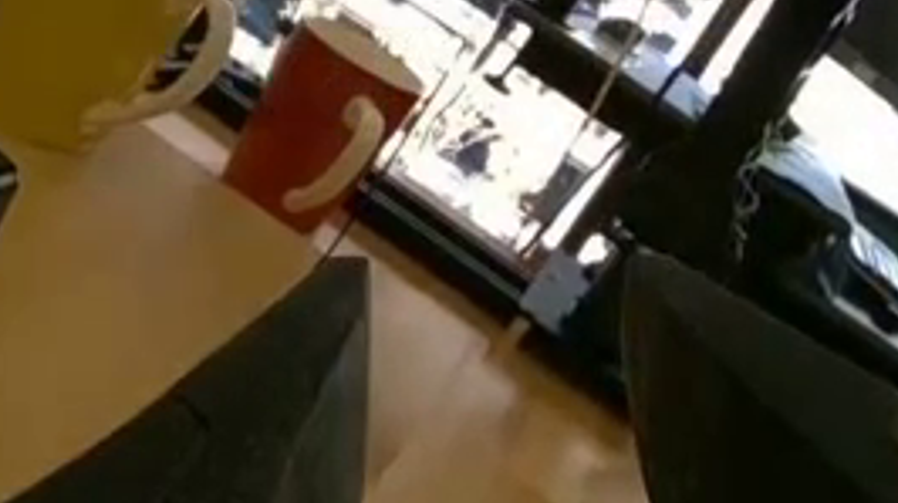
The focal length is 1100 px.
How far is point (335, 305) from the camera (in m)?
0.092
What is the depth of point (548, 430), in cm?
66.7
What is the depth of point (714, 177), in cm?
70.4
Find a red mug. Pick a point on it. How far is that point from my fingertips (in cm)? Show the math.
Where the fingertips would meet: pixel (492, 297), depth ≈ 11.0 cm
Red mug: pixel (339, 96), depth ≈ 67.5 cm
Forward = object depth − fingertip depth = 67.5 − 11.0 = 56.5 cm
Right of the fingertips ≈ -4.2 cm
Down from the fingertips ≈ -2.5 cm
Straight-line distance = √(forward² + right² + down²) = √(56.5² + (-4.2)² + (-2.5)²) = 56.7 cm
